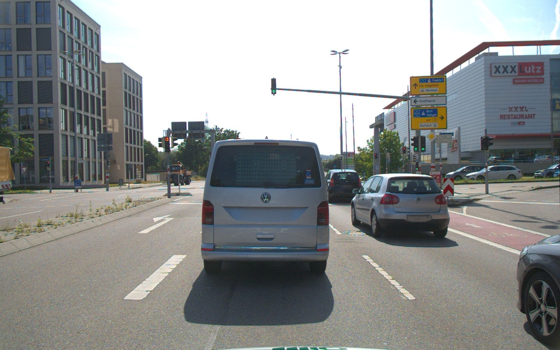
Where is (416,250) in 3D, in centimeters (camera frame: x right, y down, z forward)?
(258, 146, 923)

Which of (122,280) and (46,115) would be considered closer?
(122,280)

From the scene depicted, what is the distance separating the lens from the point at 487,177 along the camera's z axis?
41.1 m

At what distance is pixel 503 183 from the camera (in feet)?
113

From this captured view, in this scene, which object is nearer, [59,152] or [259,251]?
[259,251]

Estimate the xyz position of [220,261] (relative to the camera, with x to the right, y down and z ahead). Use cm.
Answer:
(-83, 110, 612)

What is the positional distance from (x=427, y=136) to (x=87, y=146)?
6451 centimetres

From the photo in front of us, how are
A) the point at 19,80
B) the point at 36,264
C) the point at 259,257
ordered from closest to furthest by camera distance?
1. the point at 259,257
2. the point at 36,264
3. the point at 19,80

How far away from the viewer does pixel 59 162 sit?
6581cm

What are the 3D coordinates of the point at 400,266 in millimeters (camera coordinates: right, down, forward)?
(1905, 1466, 7716)

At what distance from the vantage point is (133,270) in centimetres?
721

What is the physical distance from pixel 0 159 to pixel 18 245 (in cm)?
1134

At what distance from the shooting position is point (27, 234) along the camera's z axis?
993 centimetres

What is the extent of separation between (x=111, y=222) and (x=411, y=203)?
8.73 meters

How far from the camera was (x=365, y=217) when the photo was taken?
1235 centimetres

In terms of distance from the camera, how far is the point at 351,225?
13542 mm

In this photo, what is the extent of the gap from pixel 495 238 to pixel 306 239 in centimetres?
650

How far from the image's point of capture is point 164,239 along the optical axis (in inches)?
415

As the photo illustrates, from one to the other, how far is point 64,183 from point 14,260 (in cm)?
6488

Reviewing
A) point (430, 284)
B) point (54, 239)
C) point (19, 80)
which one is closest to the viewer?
point (430, 284)

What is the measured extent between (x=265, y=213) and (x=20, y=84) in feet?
233

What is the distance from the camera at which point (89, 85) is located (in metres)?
76.9
